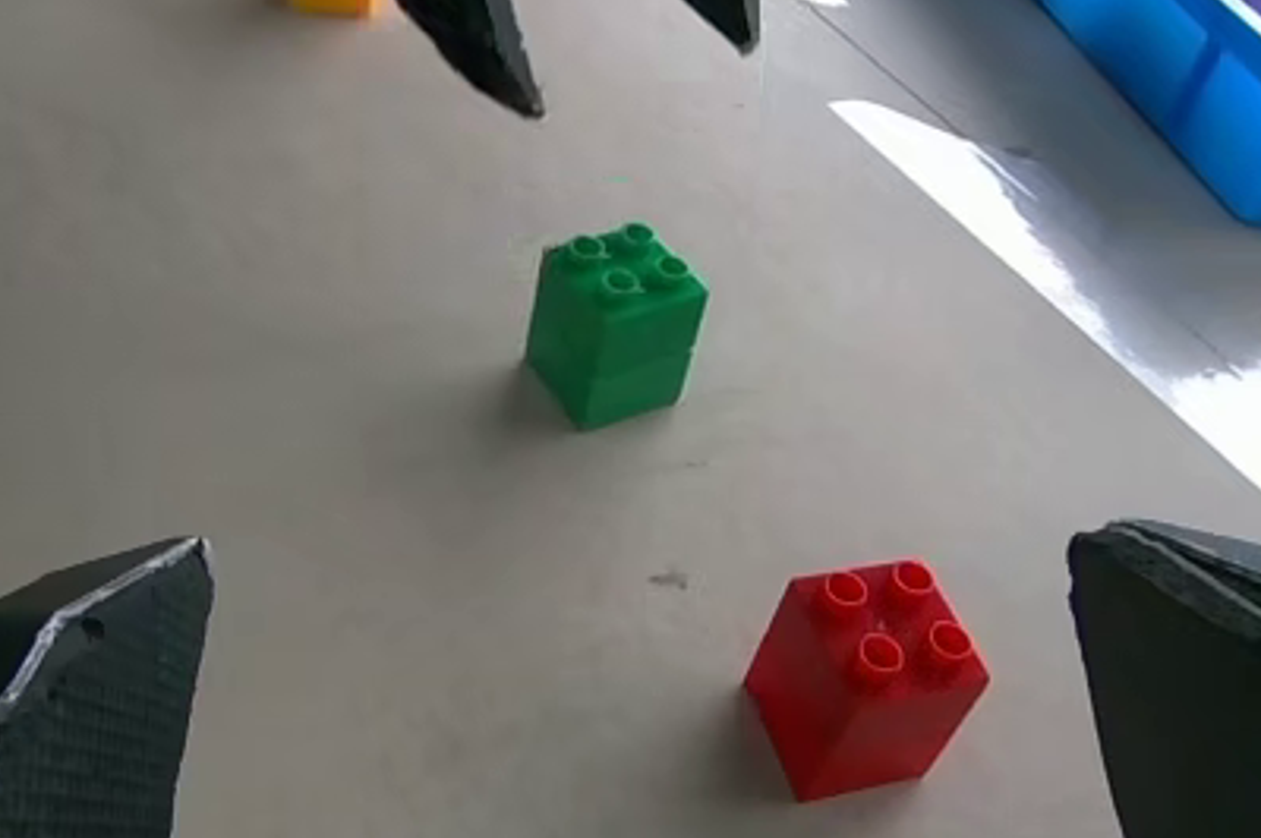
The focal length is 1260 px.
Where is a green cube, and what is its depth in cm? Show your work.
Pixel: (616, 310)
Edge pixels: (600, 423), (633, 224)
Span in the image = sqrt((633 - 600)**2 + (423 - 224)**2) = 202 px
Actual span ~ 4.8 cm
Distance = focal length * actual span / span in the image = 1260 * 4.8 / 202 = 29.9 cm
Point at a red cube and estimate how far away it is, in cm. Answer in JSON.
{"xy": [868, 672], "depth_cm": 21.9}
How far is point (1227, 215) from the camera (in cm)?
42.3
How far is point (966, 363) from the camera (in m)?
0.341
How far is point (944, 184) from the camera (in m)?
0.408
